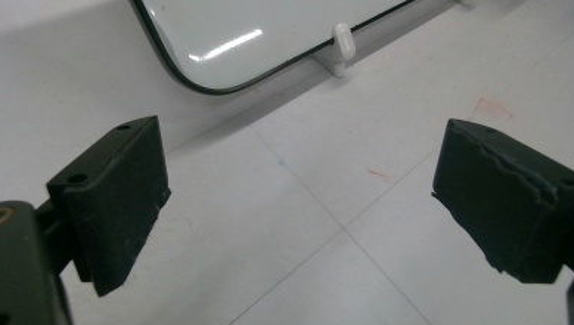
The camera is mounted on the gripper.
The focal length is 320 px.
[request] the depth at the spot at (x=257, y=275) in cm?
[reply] 15.0 centimetres
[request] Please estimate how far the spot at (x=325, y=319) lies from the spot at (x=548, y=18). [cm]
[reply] 34.7 centimetres
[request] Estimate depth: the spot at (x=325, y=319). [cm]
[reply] 14.4 centimetres
